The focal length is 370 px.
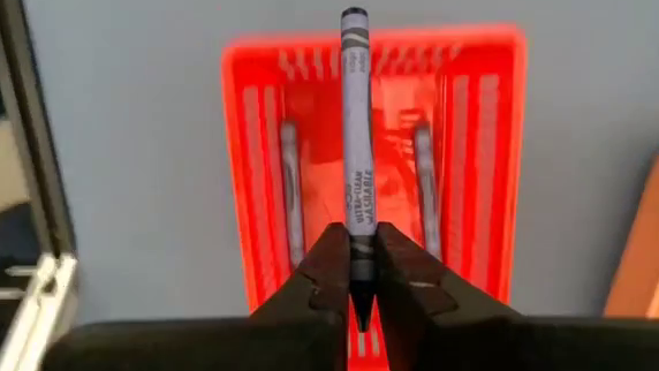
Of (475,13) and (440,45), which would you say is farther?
(475,13)

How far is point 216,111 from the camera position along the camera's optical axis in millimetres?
199

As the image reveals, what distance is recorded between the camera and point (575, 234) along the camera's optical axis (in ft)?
0.69

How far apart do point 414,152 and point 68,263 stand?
212 millimetres

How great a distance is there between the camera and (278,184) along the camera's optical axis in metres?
0.20

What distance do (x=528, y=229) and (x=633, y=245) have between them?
53mm

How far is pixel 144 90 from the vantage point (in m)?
0.20

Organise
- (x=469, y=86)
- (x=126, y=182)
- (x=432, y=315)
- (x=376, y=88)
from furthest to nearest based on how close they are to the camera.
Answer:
(x=126, y=182)
(x=376, y=88)
(x=469, y=86)
(x=432, y=315)

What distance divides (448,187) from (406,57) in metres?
0.08

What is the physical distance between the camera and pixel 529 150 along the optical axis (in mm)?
200

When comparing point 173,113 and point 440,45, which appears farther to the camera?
point 173,113

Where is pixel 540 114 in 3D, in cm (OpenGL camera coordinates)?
(11.1, 3.7, -19.5)

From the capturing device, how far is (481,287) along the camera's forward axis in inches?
6.87

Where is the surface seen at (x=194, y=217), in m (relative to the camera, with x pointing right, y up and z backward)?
(-0.077, -0.018, -0.215)

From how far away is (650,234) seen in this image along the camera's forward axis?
188 mm

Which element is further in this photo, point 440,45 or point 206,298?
point 206,298

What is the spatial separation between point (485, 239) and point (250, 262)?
10.4cm

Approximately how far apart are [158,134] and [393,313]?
171mm

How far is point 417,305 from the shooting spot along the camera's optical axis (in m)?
0.07

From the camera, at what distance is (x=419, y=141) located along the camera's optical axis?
19.1cm

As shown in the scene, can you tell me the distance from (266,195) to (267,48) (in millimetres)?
69

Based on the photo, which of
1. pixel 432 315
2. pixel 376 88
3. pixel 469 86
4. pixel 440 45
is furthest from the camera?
pixel 376 88

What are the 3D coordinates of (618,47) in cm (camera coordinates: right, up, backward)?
(14.5, 6.9, -18.5)
